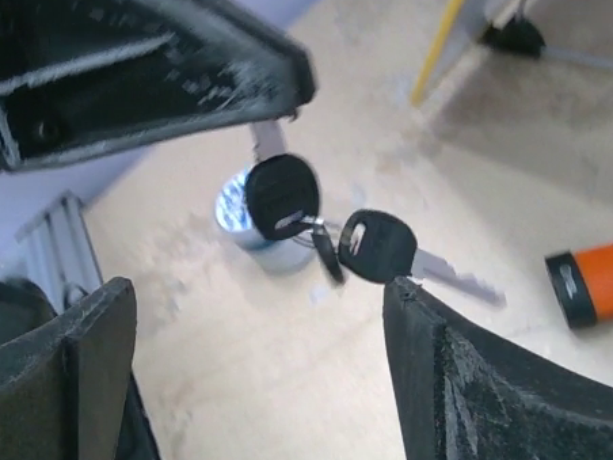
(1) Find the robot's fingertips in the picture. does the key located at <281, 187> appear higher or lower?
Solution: higher
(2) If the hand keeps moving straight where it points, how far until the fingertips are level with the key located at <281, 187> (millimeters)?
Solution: 33 mm
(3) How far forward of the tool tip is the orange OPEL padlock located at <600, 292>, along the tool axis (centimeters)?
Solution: 10.1 cm
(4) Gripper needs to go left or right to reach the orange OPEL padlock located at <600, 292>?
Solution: right
